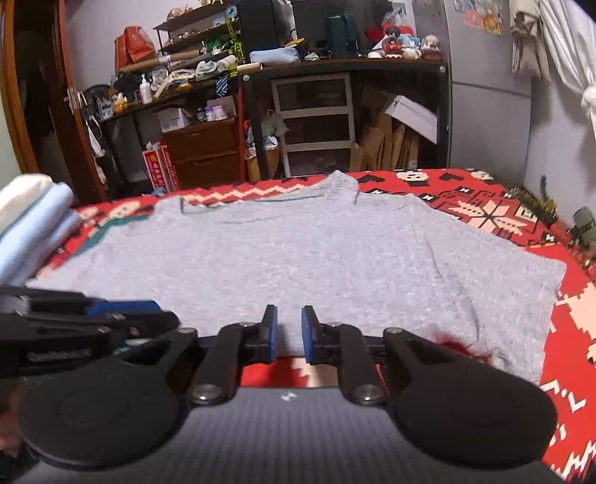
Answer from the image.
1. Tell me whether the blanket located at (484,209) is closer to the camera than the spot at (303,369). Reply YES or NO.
NO.
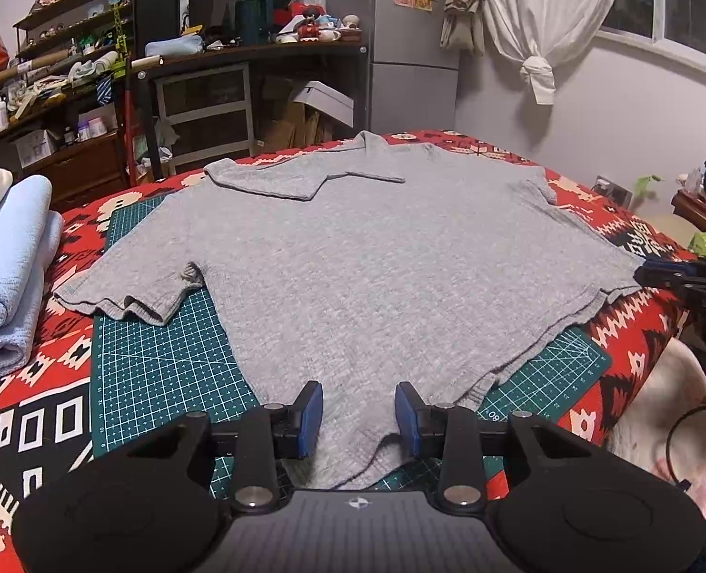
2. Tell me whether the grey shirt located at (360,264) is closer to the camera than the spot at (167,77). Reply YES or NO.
YES.
